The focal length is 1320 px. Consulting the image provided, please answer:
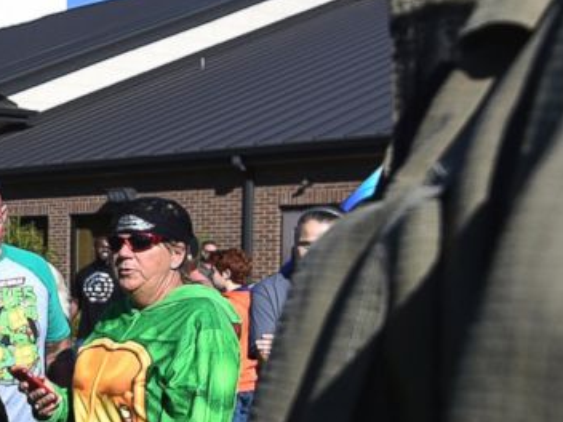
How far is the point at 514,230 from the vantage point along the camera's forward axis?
2.37ft

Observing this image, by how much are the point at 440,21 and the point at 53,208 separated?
21311 mm

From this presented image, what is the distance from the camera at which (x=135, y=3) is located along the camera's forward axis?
32.6 meters

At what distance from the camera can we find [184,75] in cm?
2751

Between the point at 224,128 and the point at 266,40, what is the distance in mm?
8273

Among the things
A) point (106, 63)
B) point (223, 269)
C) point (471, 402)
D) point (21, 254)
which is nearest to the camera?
point (471, 402)

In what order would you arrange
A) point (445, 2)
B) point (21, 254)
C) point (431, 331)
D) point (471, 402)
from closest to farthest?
point (471, 402), point (431, 331), point (445, 2), point (21, 254)

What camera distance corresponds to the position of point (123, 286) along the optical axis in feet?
18.5

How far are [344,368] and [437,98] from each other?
0.77ft

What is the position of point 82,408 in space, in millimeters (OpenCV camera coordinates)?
(-806, 802, 5341)

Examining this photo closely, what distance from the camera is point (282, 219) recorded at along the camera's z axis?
61.7 ft

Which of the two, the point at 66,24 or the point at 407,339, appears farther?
the point at 66,24

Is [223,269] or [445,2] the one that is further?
[223,269]

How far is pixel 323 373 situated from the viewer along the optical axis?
3.18 feet

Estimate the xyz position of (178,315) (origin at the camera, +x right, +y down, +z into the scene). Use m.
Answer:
(-0.41, 0.41, 5.20)

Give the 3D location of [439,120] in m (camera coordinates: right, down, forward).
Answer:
(0.12, -0.07, 1.03)

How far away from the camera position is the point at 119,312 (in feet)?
19.1

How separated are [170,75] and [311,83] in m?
5.92

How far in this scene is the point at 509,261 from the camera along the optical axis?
717mm

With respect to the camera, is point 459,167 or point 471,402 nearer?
point 471,402

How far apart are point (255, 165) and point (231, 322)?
13.8m

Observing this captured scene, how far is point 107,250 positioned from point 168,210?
1.13 ft

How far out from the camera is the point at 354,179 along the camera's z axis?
17.8 meters
